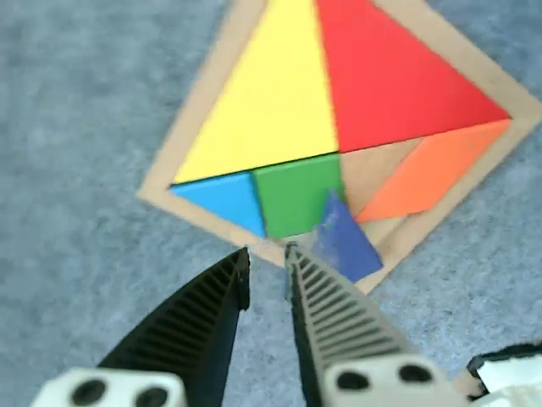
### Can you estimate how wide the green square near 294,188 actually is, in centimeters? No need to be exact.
Approximately 4 cm.

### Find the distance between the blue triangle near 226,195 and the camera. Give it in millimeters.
It's roughly 162 mm from the lens.

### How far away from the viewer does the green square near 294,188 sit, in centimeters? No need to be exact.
16 cm, roughly.

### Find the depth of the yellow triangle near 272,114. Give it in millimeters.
Approximately 145 mm.

